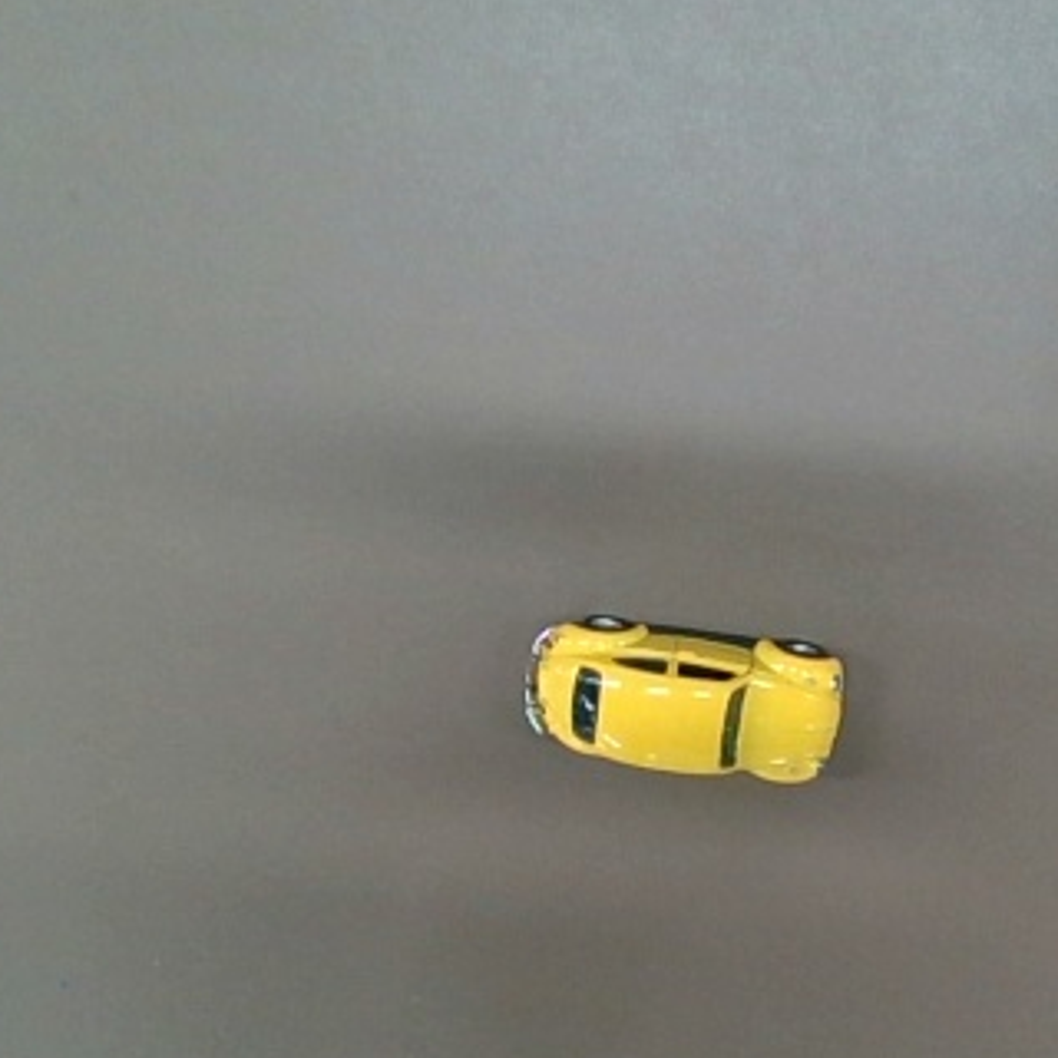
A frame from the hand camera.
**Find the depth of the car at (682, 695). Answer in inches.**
16.6 inches

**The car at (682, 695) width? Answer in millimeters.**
47 millimeters

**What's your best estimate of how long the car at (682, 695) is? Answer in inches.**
4.2 inches

